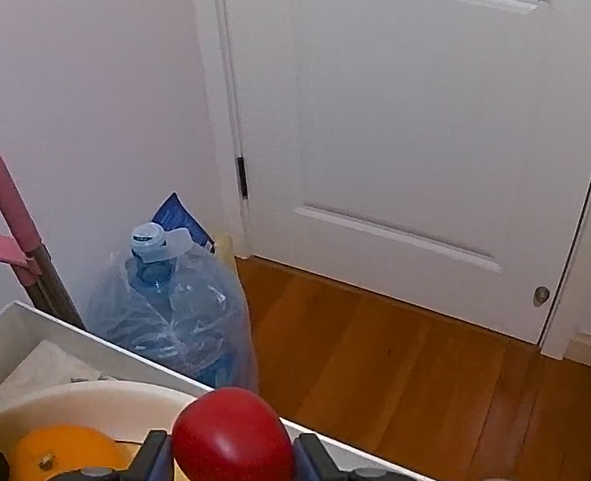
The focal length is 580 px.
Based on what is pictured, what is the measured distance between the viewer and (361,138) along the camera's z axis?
1.190 meters

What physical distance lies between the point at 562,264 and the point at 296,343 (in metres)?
0.621

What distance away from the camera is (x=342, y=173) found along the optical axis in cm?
126.8

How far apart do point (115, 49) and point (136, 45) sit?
0.188ft

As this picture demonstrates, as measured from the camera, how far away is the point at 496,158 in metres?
1.071

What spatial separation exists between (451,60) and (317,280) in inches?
26.84

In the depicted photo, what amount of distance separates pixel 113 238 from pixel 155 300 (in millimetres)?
306

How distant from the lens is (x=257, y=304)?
1427mm

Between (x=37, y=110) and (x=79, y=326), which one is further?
(x=37, y=110)

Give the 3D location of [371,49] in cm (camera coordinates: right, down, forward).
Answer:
(14.8, -36.1, 106.1)

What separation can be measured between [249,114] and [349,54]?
0.292 meters

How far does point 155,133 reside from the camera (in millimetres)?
1158

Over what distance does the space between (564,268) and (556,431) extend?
1.129ft

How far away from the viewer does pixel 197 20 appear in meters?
1.166

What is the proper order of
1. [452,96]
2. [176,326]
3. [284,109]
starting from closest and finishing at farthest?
[176,326] → [452,96] → [284,109]

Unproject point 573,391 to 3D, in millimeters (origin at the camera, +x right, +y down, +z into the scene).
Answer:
(642, 321, 1192)

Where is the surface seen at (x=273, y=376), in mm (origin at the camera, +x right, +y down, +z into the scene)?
(-45, 296, 1258)

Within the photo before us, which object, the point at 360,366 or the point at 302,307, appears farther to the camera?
the point at 302,307

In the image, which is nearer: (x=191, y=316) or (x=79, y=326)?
(x=79, y=326)

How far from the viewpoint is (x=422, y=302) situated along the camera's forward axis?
1.380m

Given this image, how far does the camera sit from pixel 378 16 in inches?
39.79

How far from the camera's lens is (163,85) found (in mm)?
1133

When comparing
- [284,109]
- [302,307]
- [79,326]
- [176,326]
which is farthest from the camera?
[302,307]
